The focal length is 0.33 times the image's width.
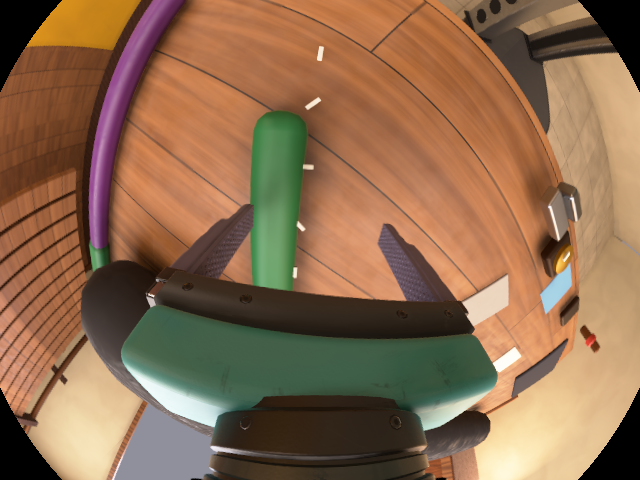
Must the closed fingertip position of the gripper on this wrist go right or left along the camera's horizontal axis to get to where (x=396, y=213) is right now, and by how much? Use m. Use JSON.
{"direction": "right", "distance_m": 0.101}

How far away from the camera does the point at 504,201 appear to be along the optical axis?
0.230 meters

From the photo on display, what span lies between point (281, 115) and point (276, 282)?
198 mm

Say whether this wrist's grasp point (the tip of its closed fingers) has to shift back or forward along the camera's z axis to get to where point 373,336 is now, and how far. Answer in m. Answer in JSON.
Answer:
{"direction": "back", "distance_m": 0.144}

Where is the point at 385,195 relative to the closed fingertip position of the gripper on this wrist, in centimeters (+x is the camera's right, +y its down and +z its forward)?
(8.3, -4.0, 4.4)

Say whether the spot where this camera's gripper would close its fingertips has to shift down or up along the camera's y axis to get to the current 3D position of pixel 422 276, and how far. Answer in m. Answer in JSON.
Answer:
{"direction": "down", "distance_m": 0.039}

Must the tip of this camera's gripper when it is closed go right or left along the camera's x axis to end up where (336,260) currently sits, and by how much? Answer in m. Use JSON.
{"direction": "right", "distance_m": 0.025}

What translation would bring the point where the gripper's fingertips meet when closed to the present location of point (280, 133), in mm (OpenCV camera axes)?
(-36, -87, -23)

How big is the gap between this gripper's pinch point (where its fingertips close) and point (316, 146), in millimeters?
98

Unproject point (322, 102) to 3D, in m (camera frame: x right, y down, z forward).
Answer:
(0.003, -0.158, 0.208)

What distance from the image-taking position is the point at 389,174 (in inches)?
9.42

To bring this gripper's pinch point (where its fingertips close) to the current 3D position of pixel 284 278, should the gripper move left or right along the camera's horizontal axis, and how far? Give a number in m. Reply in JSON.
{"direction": "left", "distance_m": 0.044}

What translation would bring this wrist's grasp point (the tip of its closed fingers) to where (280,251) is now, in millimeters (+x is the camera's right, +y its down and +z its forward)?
(-45, 29, 40)

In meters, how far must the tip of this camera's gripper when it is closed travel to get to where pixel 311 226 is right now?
0.073

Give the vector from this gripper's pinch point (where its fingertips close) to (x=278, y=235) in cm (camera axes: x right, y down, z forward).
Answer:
(-4.5, 1.0, 2.9)

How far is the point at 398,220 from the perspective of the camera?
26.4 centimetres

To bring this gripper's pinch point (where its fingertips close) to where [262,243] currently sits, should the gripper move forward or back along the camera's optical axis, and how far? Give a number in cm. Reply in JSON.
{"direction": "forward", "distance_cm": 3.2}

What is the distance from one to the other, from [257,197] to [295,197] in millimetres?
41

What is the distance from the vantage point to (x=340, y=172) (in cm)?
24.5

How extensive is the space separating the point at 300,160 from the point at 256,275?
15.4 cm
